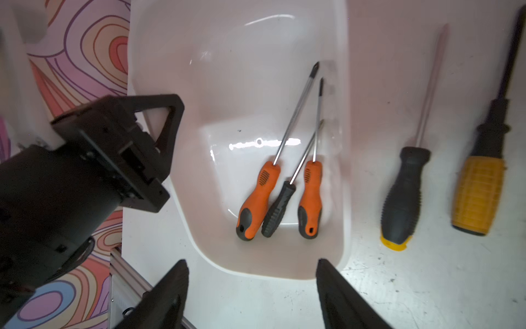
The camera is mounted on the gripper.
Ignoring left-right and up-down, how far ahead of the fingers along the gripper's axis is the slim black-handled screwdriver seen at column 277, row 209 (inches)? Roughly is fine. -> 4 in
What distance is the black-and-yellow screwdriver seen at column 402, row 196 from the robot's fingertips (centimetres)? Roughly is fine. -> 15 cm
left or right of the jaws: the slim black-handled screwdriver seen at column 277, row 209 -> right
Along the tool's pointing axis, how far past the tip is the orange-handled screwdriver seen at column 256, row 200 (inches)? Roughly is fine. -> 5 in
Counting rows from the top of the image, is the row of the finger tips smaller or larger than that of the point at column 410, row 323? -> smaller
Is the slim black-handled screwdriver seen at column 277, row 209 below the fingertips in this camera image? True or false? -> false
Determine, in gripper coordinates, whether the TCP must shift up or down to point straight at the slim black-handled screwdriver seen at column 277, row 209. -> down
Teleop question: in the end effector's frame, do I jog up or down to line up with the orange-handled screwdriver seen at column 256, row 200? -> down
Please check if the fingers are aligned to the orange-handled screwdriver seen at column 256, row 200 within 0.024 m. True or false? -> false
